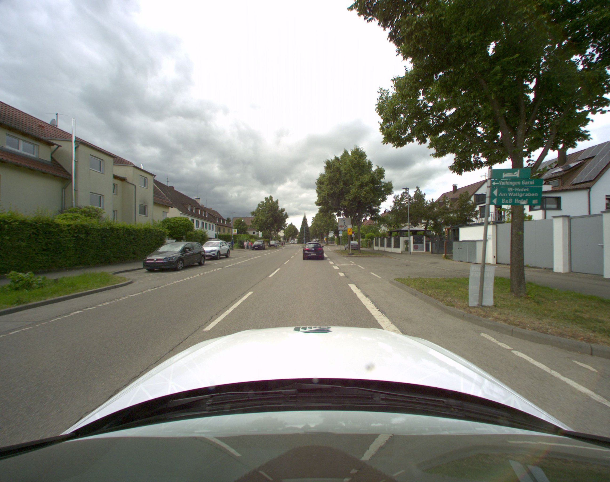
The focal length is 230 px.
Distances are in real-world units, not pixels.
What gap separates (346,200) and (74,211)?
774 inches

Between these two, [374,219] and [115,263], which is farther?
[374,219]

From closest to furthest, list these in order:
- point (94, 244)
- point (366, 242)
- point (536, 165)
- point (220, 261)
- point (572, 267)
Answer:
point (536, 165)
point (572, 267)
point (94, 244)
point (220, 261)
point (366, 242)

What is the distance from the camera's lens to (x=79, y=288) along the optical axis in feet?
23.1

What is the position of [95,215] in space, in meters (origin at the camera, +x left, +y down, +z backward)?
(13.36, -1.46, -14.28)

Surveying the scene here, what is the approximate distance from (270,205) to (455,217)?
35.7m

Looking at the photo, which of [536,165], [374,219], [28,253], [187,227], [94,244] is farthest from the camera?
[374,219]

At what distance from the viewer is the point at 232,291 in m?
7.03

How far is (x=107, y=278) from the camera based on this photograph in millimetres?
8660

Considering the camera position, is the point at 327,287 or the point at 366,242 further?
the point at 366,242

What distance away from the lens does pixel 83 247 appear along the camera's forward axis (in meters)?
12.3

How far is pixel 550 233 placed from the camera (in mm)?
9647

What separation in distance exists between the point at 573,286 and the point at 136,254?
22.1 m

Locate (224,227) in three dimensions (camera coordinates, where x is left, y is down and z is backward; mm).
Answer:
(27341, -3791, -73608)

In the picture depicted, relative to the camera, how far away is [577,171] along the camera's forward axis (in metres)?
23.3

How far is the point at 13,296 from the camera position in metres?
5.81

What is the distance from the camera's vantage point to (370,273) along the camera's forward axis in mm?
10237

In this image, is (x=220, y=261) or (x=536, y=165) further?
(x=220, y=261)

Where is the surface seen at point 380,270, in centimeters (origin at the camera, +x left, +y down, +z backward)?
(-355, 152, -1145)

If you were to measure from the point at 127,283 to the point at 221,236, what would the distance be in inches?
2123

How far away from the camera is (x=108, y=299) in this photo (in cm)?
611

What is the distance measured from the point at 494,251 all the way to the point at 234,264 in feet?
50.3

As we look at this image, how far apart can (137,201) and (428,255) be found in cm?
2658
